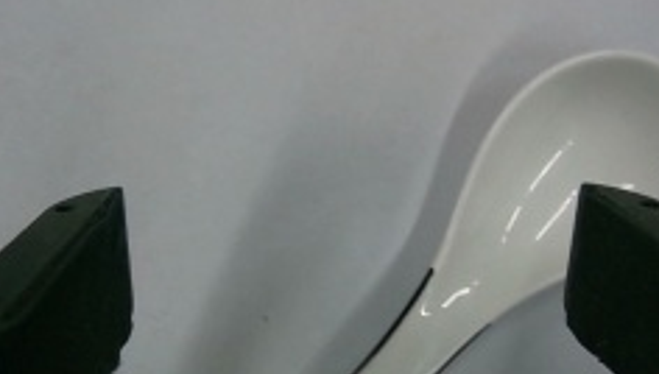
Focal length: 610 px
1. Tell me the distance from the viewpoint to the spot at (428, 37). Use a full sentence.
From the lens, the spot at (428, 37) is about 15.6 centimeters away.
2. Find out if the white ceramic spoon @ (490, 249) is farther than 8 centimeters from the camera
yes
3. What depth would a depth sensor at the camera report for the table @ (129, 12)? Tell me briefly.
The table @ (129, 12) appears at a camera distance of 15.3 centimeters.
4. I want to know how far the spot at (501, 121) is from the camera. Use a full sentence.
By my estimate, the spot at (501, 121) is 14.7 centimeters from the camera.
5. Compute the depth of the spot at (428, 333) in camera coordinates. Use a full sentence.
The camera sees the spot at (428, 333) at a depth of 15.4 centimeters.
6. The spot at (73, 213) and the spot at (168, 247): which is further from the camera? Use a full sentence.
Comparing the spot at (73, 213) with the spot at (168, 247), the object at greater depth is the spot at (168, 247).
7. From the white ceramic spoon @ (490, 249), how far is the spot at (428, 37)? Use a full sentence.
Taking depth into account, the white ceramic spoon @ (490, 249) and the spot at (428, 37) are 5.6 centimeters apart.
